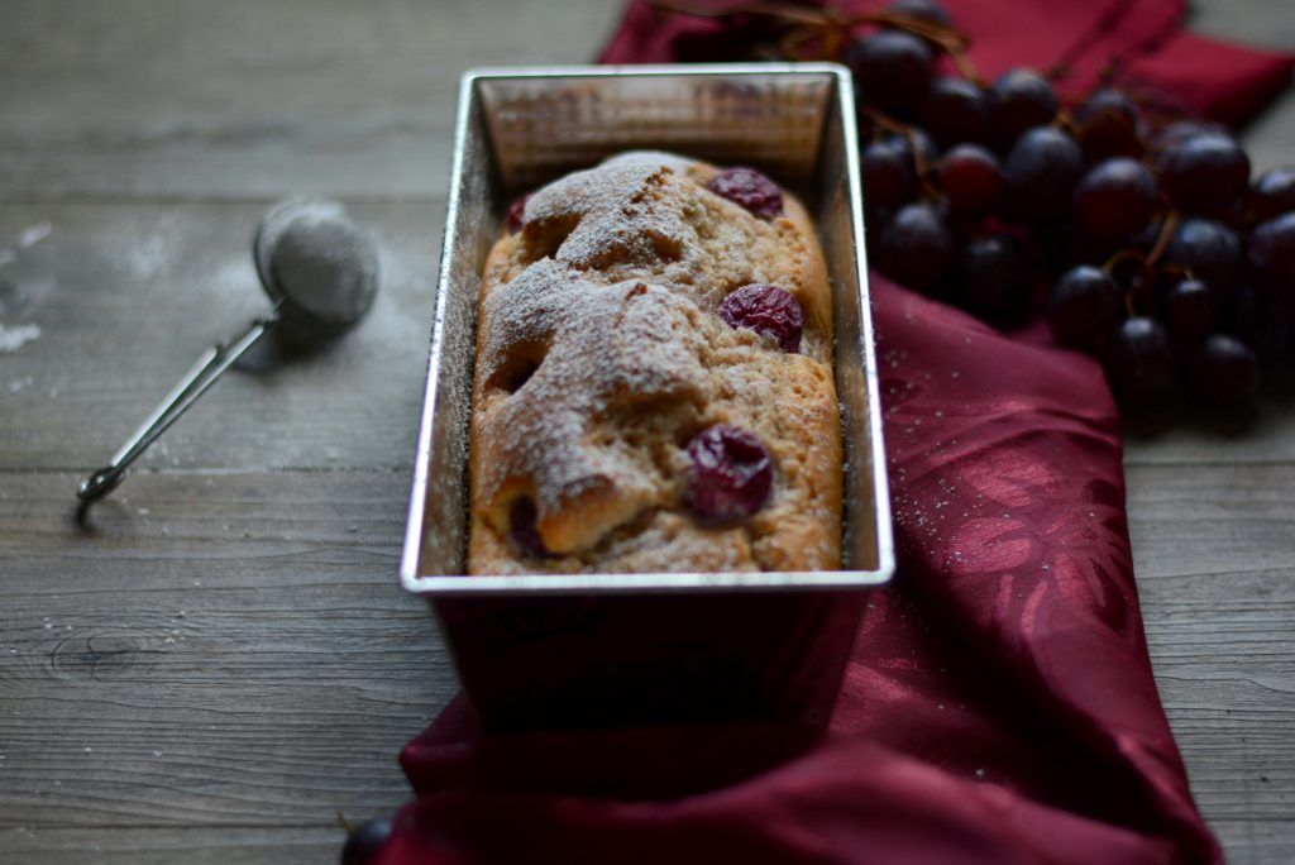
1. Camera distance of the red grape at pixel x=1041, y=175, in millimetres?
519
2. is the metal loaf pan thinner than 55 millimeters across
No
3. Give me the range from the camera to the metal loaf pan. I need it in millimetres.
400
4. Looking at the red grape at pixel x=1041, y=175, how wide is it, in millimetres?
22
